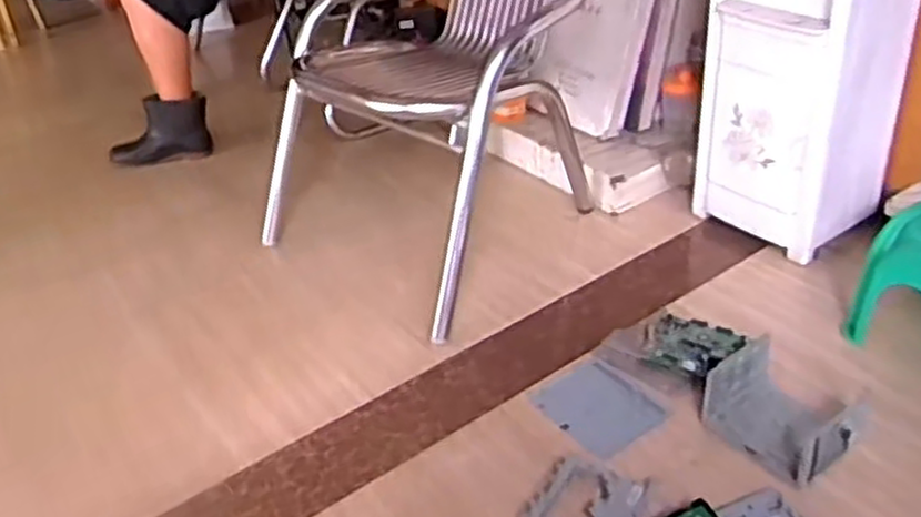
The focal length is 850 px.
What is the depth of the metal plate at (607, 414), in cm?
129.5
